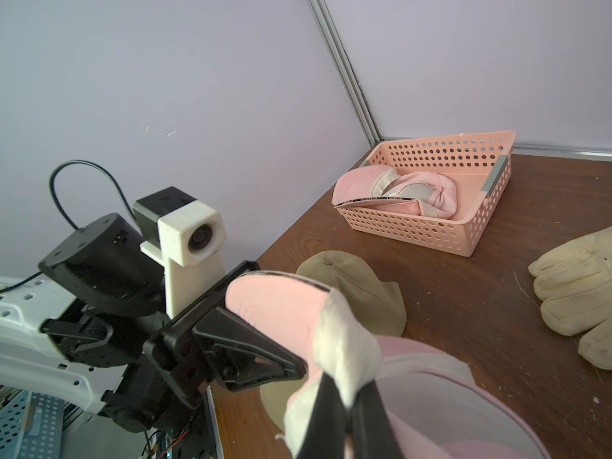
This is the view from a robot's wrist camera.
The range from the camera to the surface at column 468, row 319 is 13 in.
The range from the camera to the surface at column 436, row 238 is 15 in.
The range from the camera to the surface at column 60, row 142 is 21 in.
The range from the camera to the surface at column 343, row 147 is 31 in.
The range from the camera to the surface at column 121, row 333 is 11 in.
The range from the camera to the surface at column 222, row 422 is 18 in.
